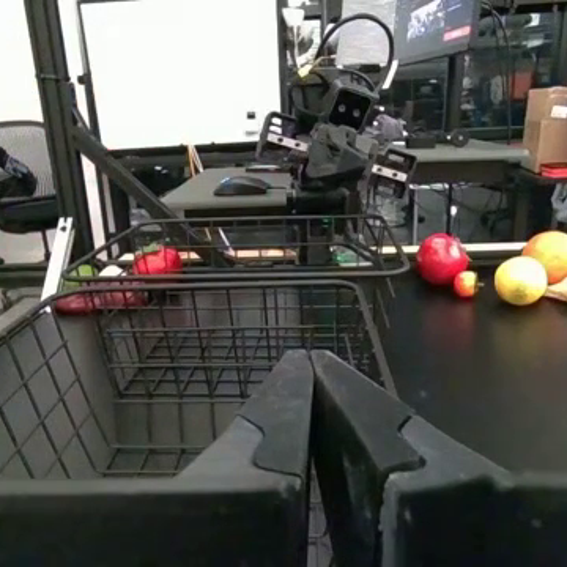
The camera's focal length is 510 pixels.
For a person standing opposite the camera and facing it, which side of the orange located at (553,249) is the red fruit located at (441,257) on from their point of view, right or left? Format: JSON -> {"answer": "right"}
Suppose the frame were flipped horizontally; would the orange located at (553,249) then be leftward of the red fruit located at (441,257)? Format: JSON -> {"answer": "yes"}
